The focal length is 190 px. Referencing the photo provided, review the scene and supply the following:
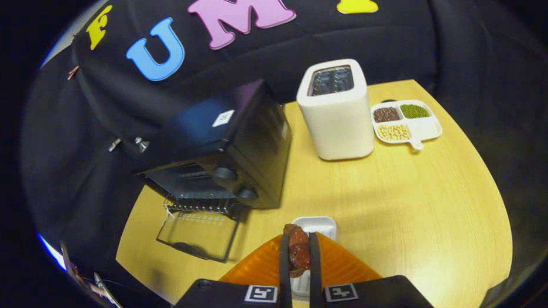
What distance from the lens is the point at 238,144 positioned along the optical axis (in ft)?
0.875

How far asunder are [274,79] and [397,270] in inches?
30.30

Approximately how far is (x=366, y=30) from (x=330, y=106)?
0.521 m

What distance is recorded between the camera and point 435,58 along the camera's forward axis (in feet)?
1.575

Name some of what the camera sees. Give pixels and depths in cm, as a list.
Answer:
- black toaster oven (226, 145): 25.0 cm
- small white dish (317, 224): 27.5 cm
- white slot toaster (335, 110): 28.6 cm
- white divided tray (426, 127): 30.8 cm
- wooden table (414, 215): 22.5 cm

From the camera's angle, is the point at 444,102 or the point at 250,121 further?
the point at 444,102

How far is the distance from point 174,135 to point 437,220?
1.675 feet

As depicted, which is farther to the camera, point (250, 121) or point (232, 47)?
point (232, 47)

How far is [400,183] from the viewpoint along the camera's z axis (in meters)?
0.277

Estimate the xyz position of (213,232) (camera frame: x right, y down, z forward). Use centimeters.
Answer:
(-13.9, 19.7, 37.6)

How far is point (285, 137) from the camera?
439 millimetres

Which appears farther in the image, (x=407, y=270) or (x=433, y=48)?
(x=433, y=48)

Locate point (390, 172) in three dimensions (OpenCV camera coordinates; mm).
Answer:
(210, 39, 301)

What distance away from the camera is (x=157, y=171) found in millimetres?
440

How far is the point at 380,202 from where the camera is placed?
0.271 metres

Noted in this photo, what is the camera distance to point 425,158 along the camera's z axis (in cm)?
28.0

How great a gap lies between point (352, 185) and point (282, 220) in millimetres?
146

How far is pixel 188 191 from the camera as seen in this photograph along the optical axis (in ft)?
1.611
